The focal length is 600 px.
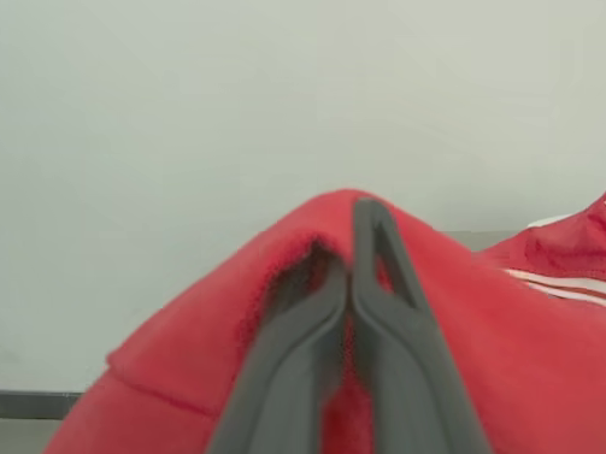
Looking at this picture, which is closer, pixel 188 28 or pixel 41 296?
pixel 188 28

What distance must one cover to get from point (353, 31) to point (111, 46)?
0.707 ft

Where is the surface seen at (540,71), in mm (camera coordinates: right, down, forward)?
(213, -139, 522)

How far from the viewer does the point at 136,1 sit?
0.506 meters

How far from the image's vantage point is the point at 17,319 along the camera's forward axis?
2.257ft

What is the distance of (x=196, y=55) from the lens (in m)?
0.529

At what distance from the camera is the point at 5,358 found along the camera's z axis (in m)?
0.718

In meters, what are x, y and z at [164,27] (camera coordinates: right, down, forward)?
(-0.121, -0.176, 0.516)

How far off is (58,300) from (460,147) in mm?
463

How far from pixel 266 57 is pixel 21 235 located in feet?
1.065

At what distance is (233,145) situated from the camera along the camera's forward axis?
0.571 meters

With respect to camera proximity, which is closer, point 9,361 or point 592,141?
point 592,141

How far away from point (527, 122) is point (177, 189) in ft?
1.123

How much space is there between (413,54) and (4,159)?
0.406 m

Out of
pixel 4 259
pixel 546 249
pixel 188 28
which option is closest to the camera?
pixel 546 249

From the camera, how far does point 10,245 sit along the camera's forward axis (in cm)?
63.6

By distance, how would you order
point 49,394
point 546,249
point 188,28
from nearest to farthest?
point 546,249
point 188,28
point 49,394

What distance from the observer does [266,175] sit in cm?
58.5

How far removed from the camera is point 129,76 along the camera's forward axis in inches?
21.28

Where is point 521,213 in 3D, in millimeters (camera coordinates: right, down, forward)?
(220, -14, 593)

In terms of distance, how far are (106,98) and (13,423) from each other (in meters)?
0.449

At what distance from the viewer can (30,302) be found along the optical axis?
2.213ft

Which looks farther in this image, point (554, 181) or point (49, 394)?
point (49, 394)
